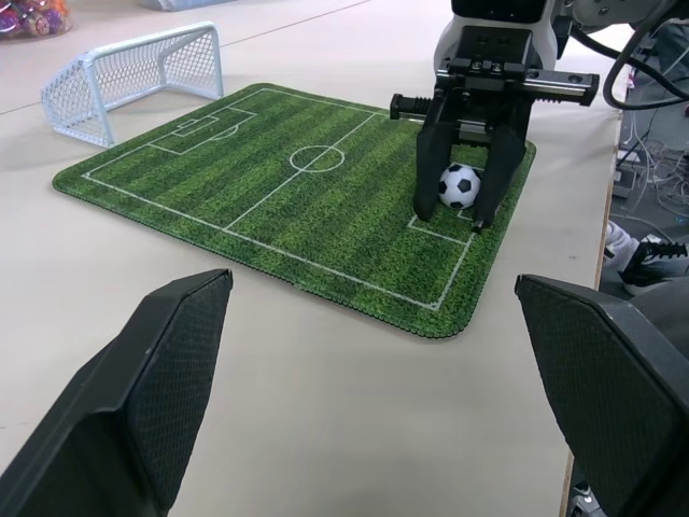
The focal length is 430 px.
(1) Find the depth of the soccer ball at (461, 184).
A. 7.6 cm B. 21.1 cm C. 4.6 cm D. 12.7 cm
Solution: B. 21.1 cm
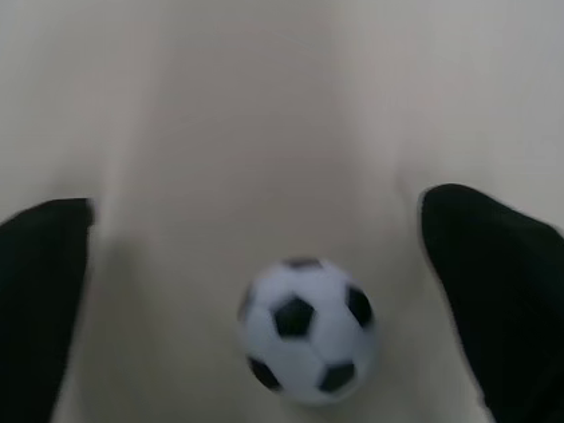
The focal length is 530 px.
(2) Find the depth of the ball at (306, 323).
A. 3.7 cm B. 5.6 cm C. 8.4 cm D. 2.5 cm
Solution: C. 8.4 cm
